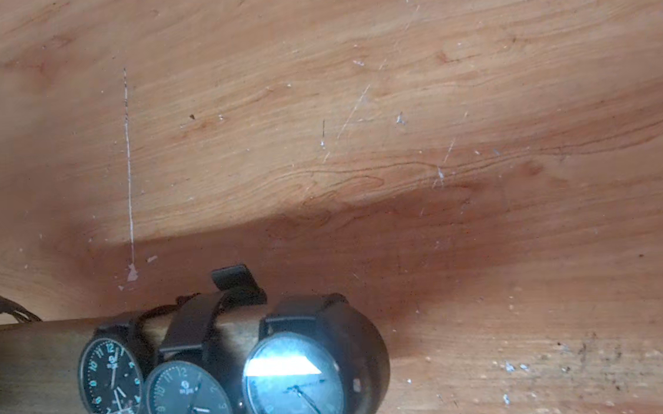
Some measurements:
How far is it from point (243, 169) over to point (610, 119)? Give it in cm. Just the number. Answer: 21.8
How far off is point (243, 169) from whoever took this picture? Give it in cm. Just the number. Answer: 28.2
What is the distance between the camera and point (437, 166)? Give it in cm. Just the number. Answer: 22.7
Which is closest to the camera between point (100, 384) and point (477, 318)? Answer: point (100, 384)
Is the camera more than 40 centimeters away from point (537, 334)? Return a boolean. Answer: False
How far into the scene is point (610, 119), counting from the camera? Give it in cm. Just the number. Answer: 19.9
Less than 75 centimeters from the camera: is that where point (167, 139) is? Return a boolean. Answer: True
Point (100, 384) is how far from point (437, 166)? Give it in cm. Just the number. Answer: 19.5
